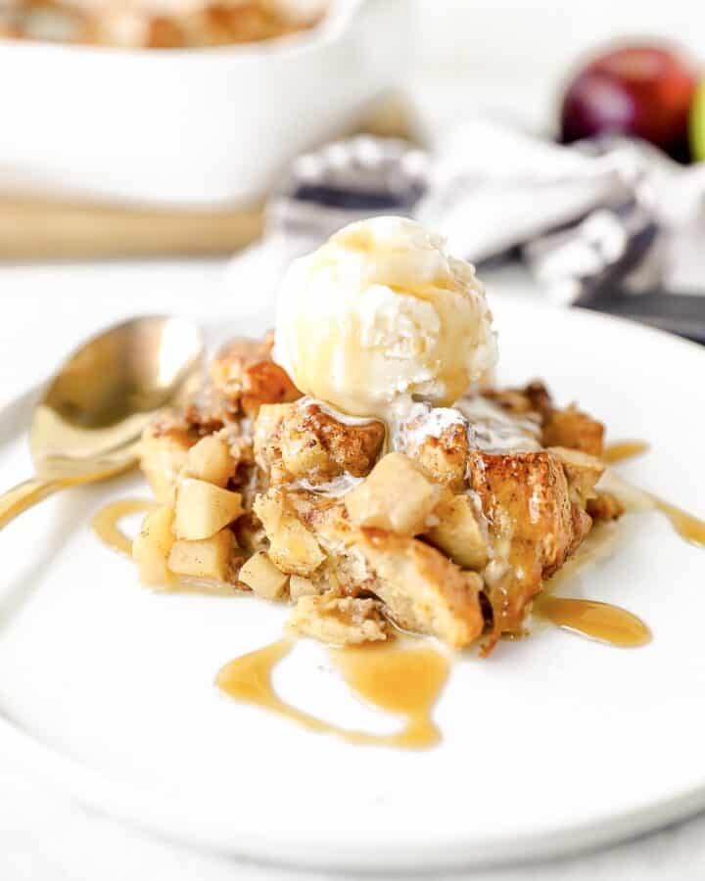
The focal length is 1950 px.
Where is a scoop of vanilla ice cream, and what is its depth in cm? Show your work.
Pixel: (384, 321)
Opposite edges: (278, 313), (492, 329)
Size in the image = √((492 - 278)² + (329 - 313)²) = 215 px
Physical size ≈ 5.7 cm
Distance from the camera = focal length · physical size / size in the image = 1950 · 5.7 / 215 = 51.7 cm
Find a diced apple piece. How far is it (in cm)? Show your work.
Pixel: (394, 497)
Opposite edges: (346, 505), (442, 488)
Size in the image = √((442 - 346)² + (505 - 488)²) = 97 px
Physical size ≈ 2.5 cm
Distance from the camera = focal length · physical size / size in the image = 1950 · 2.5 / 97 = 50.3 cm
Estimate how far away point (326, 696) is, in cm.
47.0
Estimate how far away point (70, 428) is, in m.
0.584
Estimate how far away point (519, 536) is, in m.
0.499
